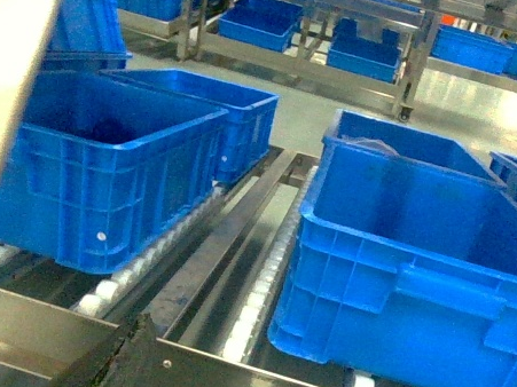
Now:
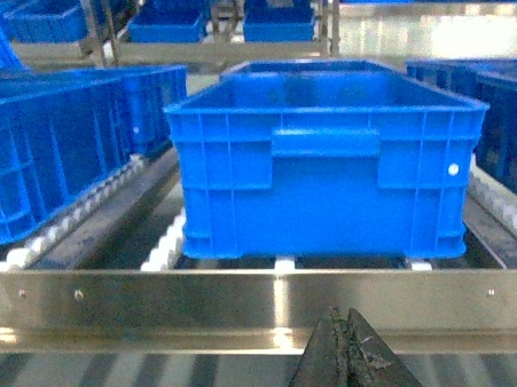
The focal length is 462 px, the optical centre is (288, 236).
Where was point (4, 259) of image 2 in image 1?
[94, 290]
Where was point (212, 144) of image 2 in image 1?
[337, 259]
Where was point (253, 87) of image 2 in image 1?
[354, 160]
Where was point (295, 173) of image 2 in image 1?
[407, 307]
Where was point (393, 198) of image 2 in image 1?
[493, 356]
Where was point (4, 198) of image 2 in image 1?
[111, 232]
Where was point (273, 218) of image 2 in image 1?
[369, 338]
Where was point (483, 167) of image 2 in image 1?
out of view
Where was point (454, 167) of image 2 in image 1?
out of view
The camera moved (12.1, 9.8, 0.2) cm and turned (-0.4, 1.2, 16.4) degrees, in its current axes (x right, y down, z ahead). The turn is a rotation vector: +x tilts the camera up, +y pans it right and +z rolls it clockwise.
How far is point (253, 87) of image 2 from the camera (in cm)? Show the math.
Match in image 1: (354, 160)
Lens distortion: small
Without the rotation = (354, 160) rotated by (0.4, -1.2, -16.4) degrees = (320, 143)
Shift in x = 320 − 253 = 67 px
Pixels from centre = 320 − 288 = 32 px
Depth = (focal length × move right − pixels from centre × move ahead) ÷ shift = (462 × 12.1 − 32 × 0.2) ÷ 67 = (5590.2 − 6.4) ÷ 67 = 5583.8 ÷ 67 = 83.3 cm
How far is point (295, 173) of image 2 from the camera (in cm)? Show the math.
Match in image 1: (407, 307)
Lens distortion: small
Without the rotation = (407, 307) rotated by (0.4, -1.2, -16.4) degrees = (411, 268)
Shift in x = 411 − 295 = 116 px
Pixels from centre = 411 − 288 = 123 px
Depth = (focal length × move right − pixels from centre × move ahead) ÷ shift = (462 × 12.1 − 123 × 0.2) ÷ 116 = (5590.2 − 24.6) ÷ 116 = 5565.6 ÷ 116 = 48.0 cm
